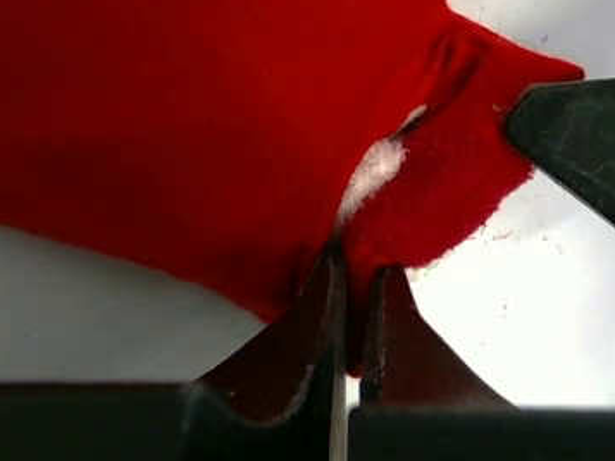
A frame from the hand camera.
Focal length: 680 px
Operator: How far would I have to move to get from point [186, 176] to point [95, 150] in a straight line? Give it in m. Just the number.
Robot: 0.017
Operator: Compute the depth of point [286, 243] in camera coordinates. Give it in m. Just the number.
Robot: 0.136
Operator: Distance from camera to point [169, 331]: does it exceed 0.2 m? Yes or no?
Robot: no
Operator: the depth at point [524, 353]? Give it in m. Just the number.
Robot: 0.284
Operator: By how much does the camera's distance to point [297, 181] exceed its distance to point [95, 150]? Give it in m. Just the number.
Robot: 0.028
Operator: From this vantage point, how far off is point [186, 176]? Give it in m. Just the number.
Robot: 0.115
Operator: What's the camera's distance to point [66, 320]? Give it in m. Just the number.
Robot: 0.115
